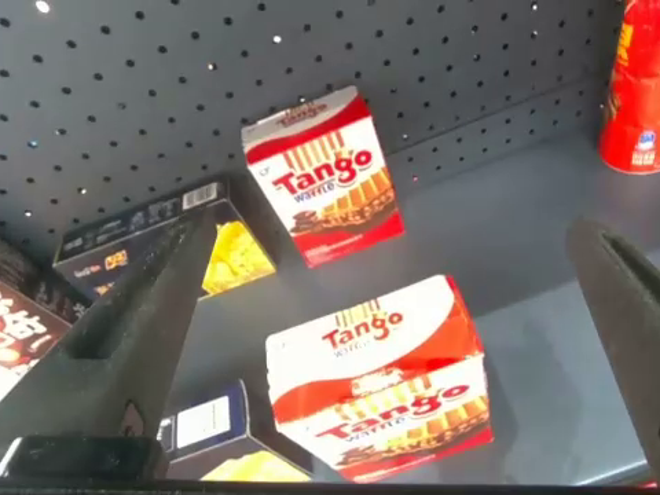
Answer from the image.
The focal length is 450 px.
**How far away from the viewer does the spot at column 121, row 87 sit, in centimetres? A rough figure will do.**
around 33 centimeters

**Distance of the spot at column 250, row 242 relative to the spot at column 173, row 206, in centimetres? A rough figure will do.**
around 7 centimeters

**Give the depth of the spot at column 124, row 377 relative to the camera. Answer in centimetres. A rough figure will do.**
around 8 centimeters

